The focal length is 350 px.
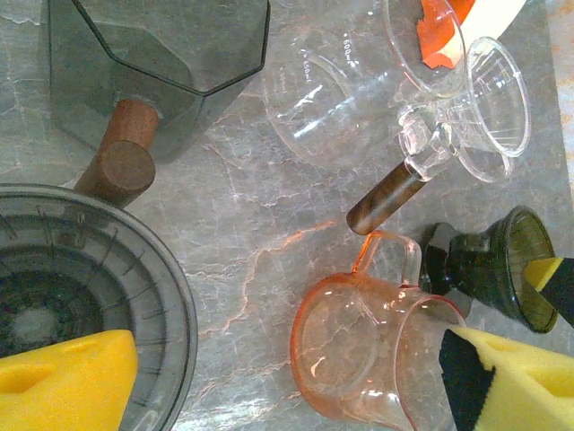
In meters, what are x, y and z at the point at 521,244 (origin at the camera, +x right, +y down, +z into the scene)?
(0.213, 0.025, 0.312)

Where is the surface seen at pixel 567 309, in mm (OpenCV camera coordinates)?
(224, 73, 276)

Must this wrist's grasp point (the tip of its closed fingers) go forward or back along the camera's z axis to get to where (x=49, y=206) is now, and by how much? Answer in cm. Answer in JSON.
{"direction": "forward", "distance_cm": 2.3}

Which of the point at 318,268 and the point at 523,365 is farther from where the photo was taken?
the point at 318,268

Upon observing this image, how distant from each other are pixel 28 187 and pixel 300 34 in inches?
9.89

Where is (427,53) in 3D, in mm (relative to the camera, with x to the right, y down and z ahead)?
(159, -179, 385)

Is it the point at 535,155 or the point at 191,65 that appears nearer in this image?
the point at 191,65

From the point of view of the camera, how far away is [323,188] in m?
0.286

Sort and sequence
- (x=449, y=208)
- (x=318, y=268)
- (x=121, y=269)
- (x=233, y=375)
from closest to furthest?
1. (x=121, y=269)
2. (x=233, y=375)
3. (x=318, y=268)
4. (x=449, y=208)

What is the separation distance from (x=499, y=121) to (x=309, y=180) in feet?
0.672

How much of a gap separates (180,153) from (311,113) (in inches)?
4.76

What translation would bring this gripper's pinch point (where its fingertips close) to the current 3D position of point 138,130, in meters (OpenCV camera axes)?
(-0.056, -0.067, 0.039)

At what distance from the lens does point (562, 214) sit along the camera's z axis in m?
0.557

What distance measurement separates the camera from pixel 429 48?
383 mm

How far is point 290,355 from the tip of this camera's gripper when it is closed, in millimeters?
166

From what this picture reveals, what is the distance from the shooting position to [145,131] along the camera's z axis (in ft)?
0.444

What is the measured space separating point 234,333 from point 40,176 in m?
0.143

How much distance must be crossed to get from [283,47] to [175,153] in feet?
0.451

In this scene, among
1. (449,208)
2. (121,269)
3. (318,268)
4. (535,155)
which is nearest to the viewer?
(121,269)

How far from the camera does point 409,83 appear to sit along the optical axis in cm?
19.2

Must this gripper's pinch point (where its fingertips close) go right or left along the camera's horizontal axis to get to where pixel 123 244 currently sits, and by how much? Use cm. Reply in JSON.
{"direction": "left", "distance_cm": 6.1}

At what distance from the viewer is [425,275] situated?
0.335 m

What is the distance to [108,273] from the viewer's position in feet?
0.471

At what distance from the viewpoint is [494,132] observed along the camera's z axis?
1.095 ft

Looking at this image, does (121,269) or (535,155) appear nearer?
(121,269)

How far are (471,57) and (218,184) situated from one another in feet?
0.737

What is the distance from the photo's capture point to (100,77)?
12.9cm
